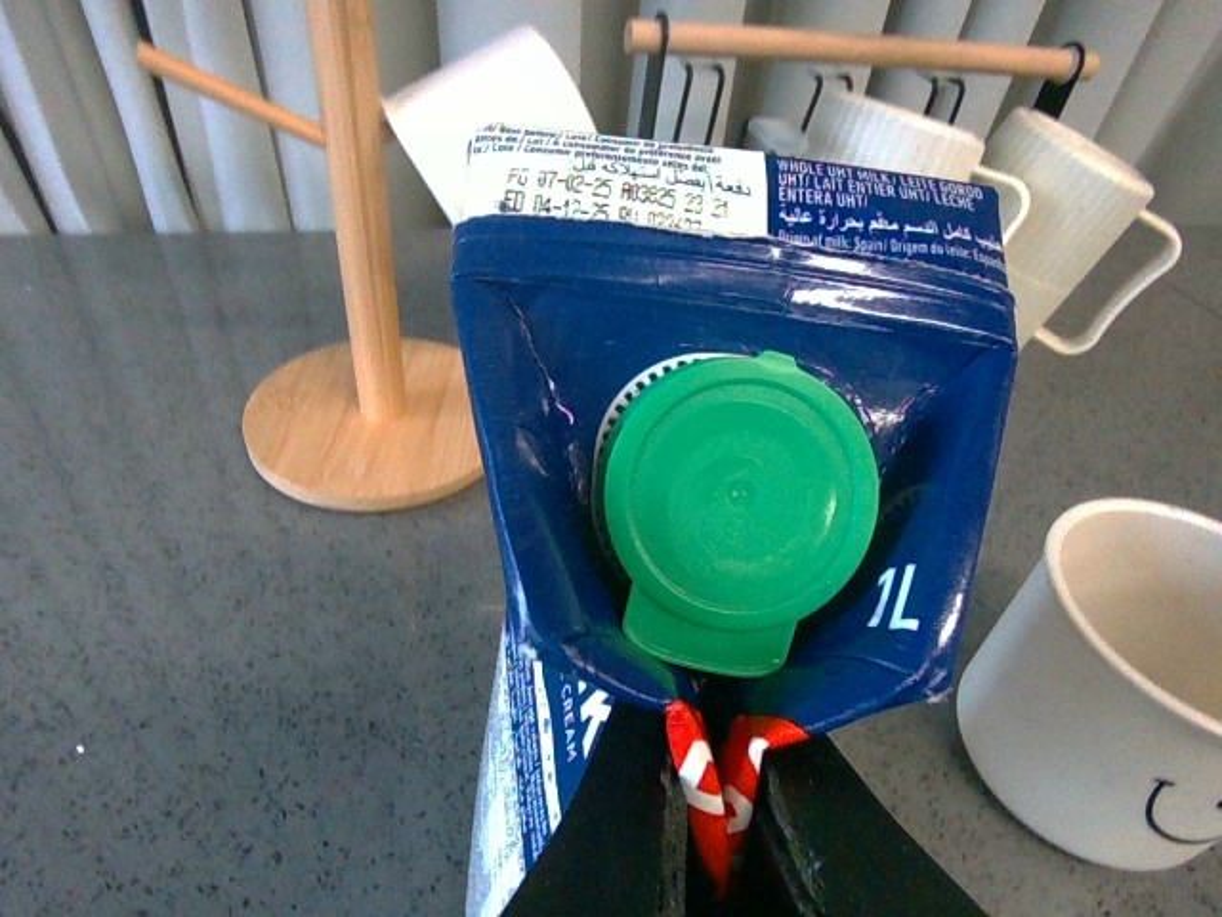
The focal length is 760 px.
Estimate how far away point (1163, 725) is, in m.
0.194
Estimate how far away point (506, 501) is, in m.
0.078
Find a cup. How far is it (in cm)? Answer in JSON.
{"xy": [1093, 686], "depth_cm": 20.8}
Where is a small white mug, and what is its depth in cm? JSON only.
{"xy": [863, 132], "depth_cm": 32.1}
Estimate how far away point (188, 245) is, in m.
0.495
